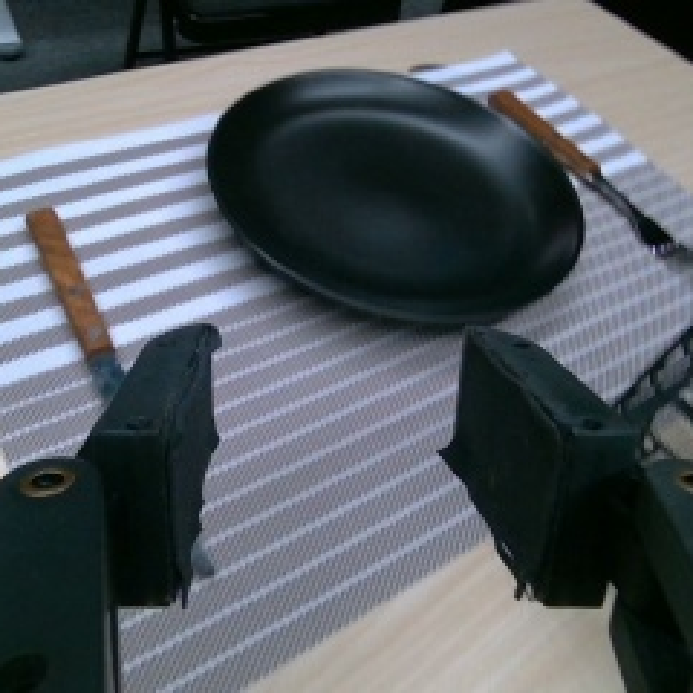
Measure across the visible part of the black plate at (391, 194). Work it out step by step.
Real size ≈ 20.6 cm
Edge pixels: (214, 136), (576, 256)
Size in pixels = √((576 - 214)² + (256 - 136)²) = 381 px
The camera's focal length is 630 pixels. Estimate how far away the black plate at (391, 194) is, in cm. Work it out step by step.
Distance from the camera = focal length · real size / size in pixels = 630 · 20.6 / 381 = 34.1 cm
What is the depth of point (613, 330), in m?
0.33
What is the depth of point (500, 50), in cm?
51.2
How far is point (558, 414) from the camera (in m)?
0.07
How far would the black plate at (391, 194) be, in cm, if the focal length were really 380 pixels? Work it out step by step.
Distance from the camera = focal length · real size / size in pixels = 380 · 20.6 / 381 = 20.5 cm
